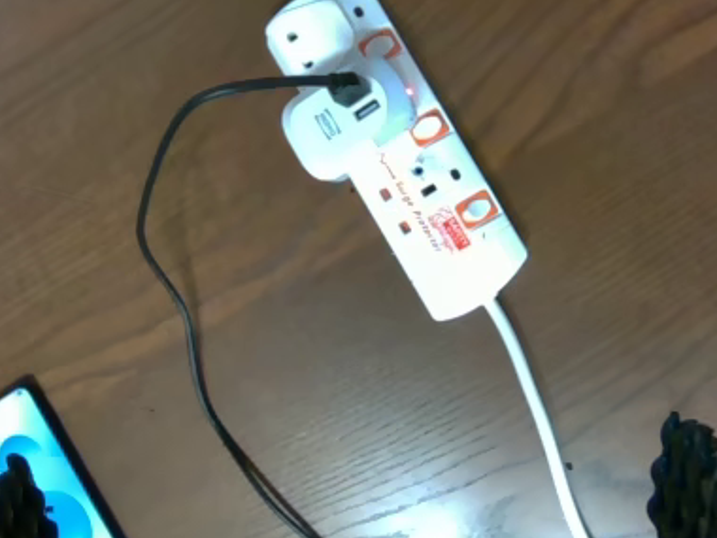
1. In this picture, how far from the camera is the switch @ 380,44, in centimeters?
I'd say 35.2 cm.
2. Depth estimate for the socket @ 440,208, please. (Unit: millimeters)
I'd estimate 351 mm.
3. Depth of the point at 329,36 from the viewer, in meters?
The depth is 0.351 m.
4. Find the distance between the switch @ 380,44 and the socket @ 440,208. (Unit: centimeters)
It comes to 10.0 cm.
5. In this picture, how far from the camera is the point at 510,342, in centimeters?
Looks like 36.0 cm.
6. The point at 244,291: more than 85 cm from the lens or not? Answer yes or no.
No
